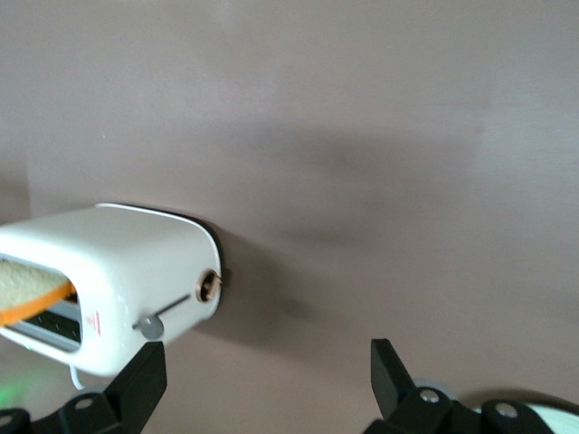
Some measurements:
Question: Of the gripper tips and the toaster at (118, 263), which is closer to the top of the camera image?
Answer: the toaster at (118, 263)

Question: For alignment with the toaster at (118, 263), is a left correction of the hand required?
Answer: yes

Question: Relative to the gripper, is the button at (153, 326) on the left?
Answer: yes

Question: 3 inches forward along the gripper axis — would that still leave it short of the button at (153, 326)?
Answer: yes

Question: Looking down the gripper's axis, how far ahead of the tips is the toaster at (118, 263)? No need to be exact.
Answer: around 6 inches

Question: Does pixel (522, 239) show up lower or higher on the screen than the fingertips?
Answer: higher

